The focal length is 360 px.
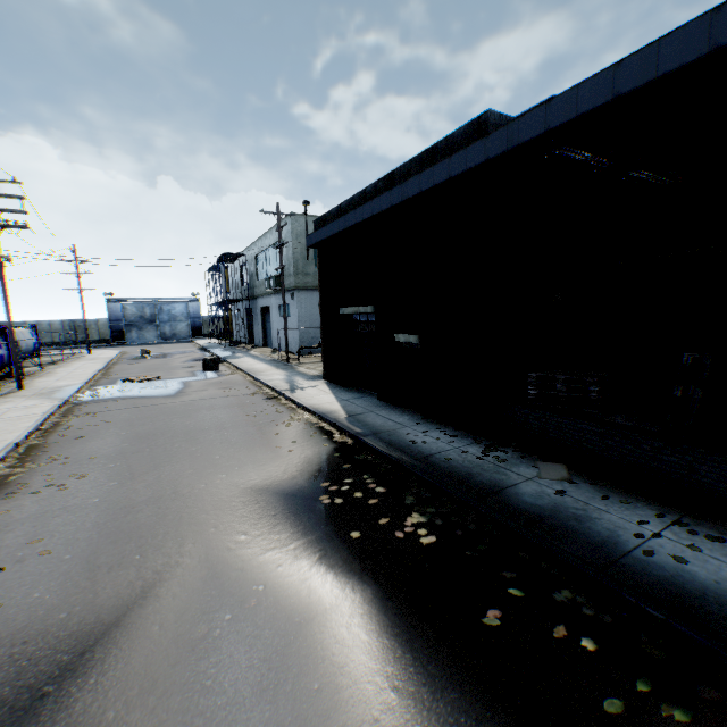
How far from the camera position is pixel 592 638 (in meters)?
3.59

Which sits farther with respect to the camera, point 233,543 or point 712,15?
point 233,543

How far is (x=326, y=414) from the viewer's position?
11234mm

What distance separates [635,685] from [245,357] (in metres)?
27.1

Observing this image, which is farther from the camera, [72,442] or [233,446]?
[72,442]

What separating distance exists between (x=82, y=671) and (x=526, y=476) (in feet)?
21.5

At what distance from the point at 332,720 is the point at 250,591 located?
1805 mm

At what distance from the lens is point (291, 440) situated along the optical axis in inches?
377

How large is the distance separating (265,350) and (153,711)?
30538 millimetres

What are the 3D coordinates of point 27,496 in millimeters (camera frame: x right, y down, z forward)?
(-6406, 2547, 6938)

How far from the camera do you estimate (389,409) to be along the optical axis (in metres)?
11.5

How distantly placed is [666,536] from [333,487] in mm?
5018

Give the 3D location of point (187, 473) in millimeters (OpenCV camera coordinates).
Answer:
(-3747, 2341, 7762)

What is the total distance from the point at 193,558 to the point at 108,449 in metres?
6.10

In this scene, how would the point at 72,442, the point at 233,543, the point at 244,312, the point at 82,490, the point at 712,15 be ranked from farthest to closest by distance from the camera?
the point at 244,312 > the point at 72,442 > the point at 82,490 > the point at 233,543 > the point at 712,15

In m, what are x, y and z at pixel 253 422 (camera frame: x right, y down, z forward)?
(-3.42, 1.83, 11.34)

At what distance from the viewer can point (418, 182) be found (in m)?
7.72

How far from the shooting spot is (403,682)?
10.6 feet

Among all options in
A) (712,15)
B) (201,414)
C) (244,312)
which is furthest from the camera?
(244,312)

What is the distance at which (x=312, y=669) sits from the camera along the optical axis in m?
3.38

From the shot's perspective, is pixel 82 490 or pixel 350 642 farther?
pixel 82 490

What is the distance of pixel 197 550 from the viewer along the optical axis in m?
5.17

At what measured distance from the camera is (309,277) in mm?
26188
